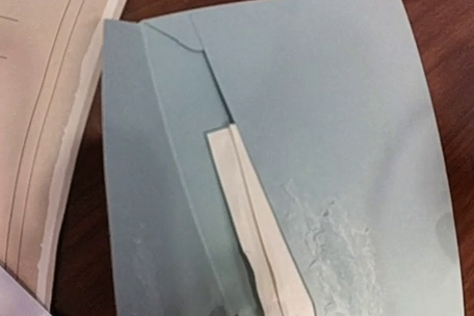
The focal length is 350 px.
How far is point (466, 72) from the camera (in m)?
0.16
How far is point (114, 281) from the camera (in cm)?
9.4
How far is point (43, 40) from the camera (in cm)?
8.6
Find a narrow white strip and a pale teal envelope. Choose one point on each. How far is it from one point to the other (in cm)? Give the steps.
Narrow white strip: at (286, 303), depth ≈ 11.6 cm
Pale teal envelope: at (316, 76), depth ≈ 12.3 cm
Gap in the image plane ≈ 8.1 cm
Depth gap = 12.3 − 11.6 = 0.7 cm
Distance = √(gap in the image plane² + depth gap²) = √(8.1² + 0.7²) = 8.1 cm
